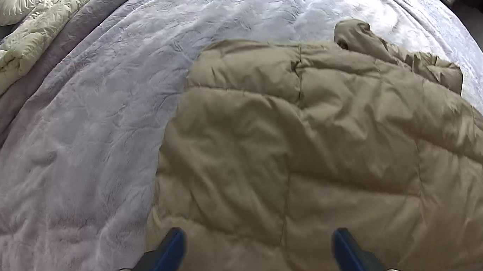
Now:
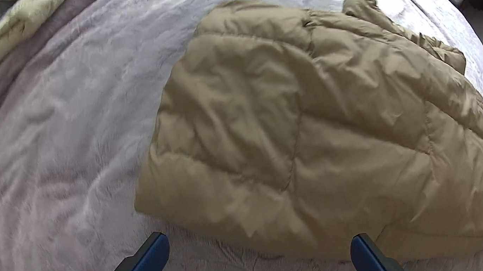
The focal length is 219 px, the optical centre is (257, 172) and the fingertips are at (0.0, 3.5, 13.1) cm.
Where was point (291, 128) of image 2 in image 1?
[281, 189]
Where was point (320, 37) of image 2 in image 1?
[310, 83]
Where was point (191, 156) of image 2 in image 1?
[190, 219]
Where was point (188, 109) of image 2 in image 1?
[184, 172]
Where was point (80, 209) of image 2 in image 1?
[92, 254]
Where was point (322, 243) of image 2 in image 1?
out of view
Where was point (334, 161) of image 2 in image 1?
[322, 219]
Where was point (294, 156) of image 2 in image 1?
[285, 215]
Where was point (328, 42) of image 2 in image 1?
[318, 89]
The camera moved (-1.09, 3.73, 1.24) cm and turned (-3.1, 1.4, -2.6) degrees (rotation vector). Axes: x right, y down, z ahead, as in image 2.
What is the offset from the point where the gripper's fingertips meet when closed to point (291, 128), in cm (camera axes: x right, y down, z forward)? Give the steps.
In image 1: (281, 189)
Lens distortion: small
With the camera's turn undone = (281, 189) rotated by (3.1, -1.4, 2.6) degrees = (275, 178)
Parallax in y = 178 - 128 = 50 px
Pixels from centre = 178 - 172 = 6 px
Depth = (focal length * move down - pixels from centre * move ahead) / parallax = (219 * 3.73 - 6 * 1.24) / 50 = (816.87 - 7.44) / 50 = 809.43 / 50 = 16.2 cm
Right of the camera ≈ 2.6 cm
Down from the camera ≈ -3.4 cm
Offset = (right, down, depth) - fingertips = (2.6, -3.4, 16.2) - (0.0, 3.5, 13.1) = (2.6, -6.9, 3.1) cm
Between the fingers? no
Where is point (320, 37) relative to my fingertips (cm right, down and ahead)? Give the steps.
In image 1: (310, 83)
Lens distortion: too large to triangulate
Estimated depth ≈ 16.6 cm
Right of the camera ≈ 5.7 cm
Down from the camera ≈ -12.3 cm
Offset = (right, down, depth) - fingertips = (5.7, -12.3, 16.6) - (0.0, 3.5, 13.1) = (5.7, -15.8, 3.5) cm
Between the fingers? no
